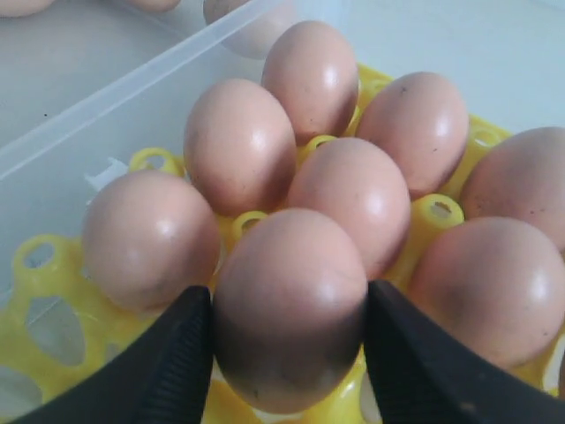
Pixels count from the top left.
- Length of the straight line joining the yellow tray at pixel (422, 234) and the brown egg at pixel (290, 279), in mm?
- 71 mm or so.
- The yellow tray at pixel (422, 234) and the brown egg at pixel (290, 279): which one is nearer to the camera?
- The closer one is the brown egg.
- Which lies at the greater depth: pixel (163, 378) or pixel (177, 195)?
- Pixel (177, 195) is further away.
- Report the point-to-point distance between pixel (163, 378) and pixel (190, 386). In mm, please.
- About 20 mm apart.
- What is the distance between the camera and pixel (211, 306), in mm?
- It's about 111 mm away.
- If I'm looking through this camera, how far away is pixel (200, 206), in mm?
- That's 129 mm.
